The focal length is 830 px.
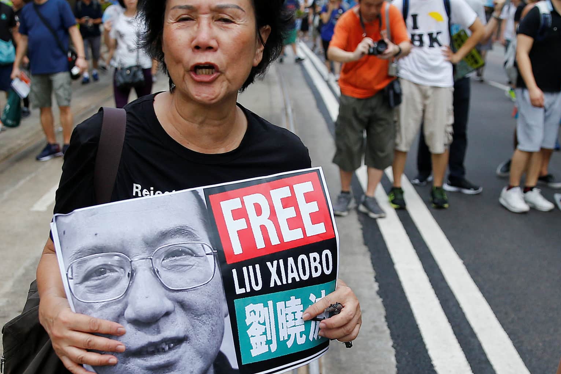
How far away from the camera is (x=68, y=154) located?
5.83 feet

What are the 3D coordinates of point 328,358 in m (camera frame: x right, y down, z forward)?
(0.27, 0.97, 4.62)

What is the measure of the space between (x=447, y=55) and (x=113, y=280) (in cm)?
616

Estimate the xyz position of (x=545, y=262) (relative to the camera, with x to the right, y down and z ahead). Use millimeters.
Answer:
(1946, 559, 6059)

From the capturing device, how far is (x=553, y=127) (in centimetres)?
745

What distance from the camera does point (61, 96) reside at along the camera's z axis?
9567 millimetres

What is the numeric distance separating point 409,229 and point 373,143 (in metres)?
0.87

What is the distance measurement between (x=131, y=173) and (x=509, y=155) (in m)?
8.73

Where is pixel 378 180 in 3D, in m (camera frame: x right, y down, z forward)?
(0.85, -0.05, 7.28)

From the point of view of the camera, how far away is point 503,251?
20.8ft

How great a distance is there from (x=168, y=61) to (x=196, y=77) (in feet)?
0.36

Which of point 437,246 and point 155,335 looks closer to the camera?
point 155,335

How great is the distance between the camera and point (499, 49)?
28745mm

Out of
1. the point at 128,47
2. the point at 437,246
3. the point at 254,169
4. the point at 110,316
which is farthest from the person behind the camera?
the point at 128,47

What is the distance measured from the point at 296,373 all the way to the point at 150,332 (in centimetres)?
289

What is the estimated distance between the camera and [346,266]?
19.7 feet

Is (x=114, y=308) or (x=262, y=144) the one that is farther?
(x=262, y=144)

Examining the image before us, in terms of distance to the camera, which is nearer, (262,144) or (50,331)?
(50,331)

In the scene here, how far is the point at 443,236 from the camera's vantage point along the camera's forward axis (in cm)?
676

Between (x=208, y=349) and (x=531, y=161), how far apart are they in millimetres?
6487

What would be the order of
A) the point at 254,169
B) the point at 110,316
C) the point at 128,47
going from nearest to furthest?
the point at 110,316, the point at 254,169, the point at 128,47

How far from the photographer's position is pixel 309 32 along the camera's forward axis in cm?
3301

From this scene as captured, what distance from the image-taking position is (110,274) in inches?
64.1
